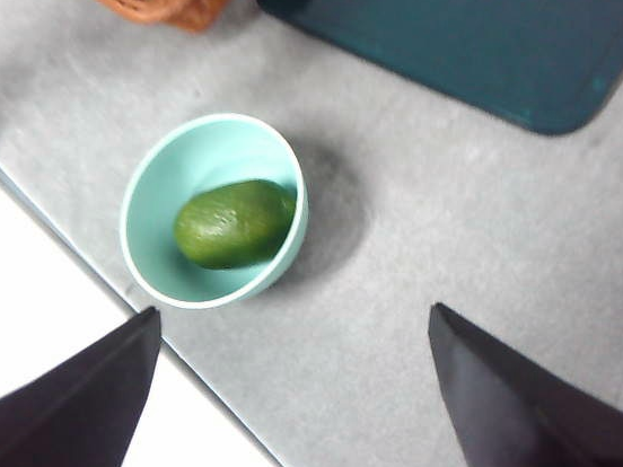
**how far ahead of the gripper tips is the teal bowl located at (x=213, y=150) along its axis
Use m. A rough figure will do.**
0.23 meters in the pointing direction.

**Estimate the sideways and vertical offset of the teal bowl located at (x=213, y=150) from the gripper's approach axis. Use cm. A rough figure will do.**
The in-plane displacement from the gripper axis to the teal bowl located at (x=213, y=150) amounts to 6 centimeters to the left and 2 centimeters down.

